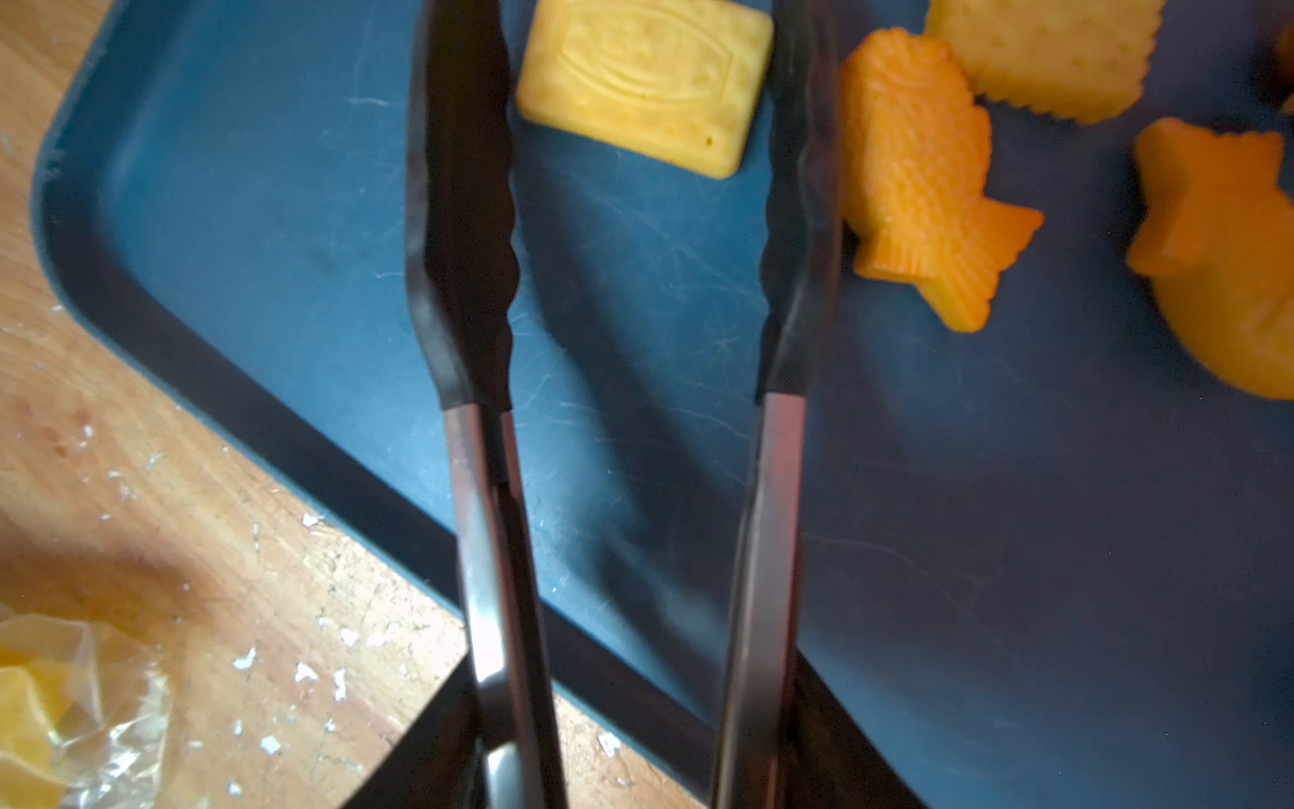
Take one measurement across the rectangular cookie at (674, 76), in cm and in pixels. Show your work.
Real span ≈ 5.5 cm
Opposite edges: (530, 35), (757, 100)
Span in pixels = √((757 − 530)² + (100 − 35)²) = 236 px
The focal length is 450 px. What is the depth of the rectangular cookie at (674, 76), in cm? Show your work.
Depth = focal length × real span / span in pixels = 450 × 5.5 / 236 = 10.5 cm
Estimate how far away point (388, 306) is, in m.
0.122
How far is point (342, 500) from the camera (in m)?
0.118
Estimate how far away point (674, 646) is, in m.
0.121
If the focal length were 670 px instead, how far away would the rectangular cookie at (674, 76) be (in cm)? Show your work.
Depth = focal length × real span / span in pixels = 670 × 5.5 / 236 = 15.6 cm
